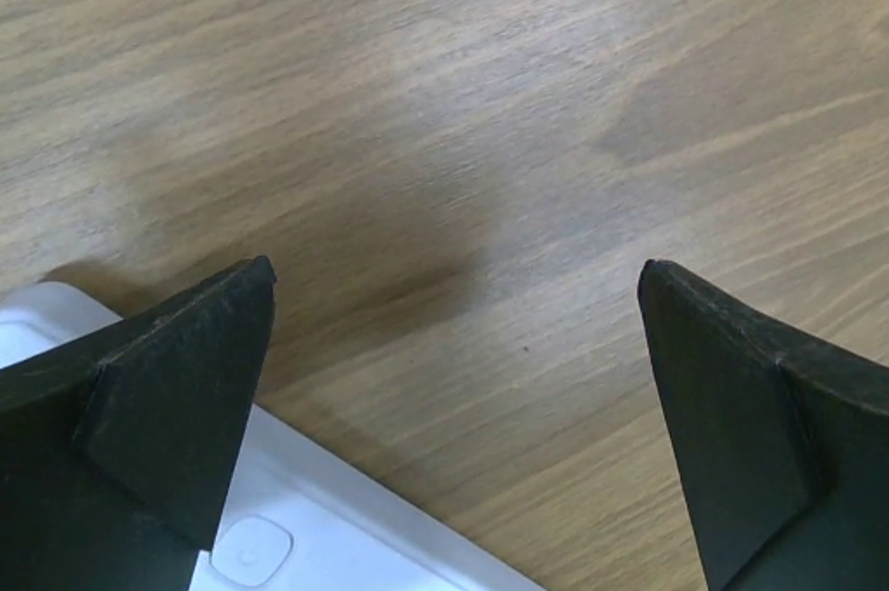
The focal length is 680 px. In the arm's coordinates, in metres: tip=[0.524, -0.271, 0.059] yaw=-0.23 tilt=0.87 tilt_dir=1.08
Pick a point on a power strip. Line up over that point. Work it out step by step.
Power strip: pixel (314, 534)
Spot straight below the gripper: (423, 250)
Error right in the image ≈ -0.031 m
Error up in the image ≈ -0.060 m
Image right, in the arm's axes = (cos(yaw), sin(yaw)) = (cos(-0.23), sin(-0.23)) = (0.974, -0.228)
Image up, in the arm's axes = (-sin(yaw), cos(yaw)) = (0.228, 0.974)
Move = error right × image right + error up × image up = -0.031 × (0.974, -0.228) + (-0.060) × (0.228, 0.974) = (-0.044, -0.051) m
Goal = tip + move = (0.524, -0.271) + (-0.044, -0.051) = (0.480, -0.322) m
Distance to move = √((-0.044)² + (-0.051)²) = 0.067 m
Lined up before the move (within 0.02 m)? 0.067 ≥ 0.02, so no
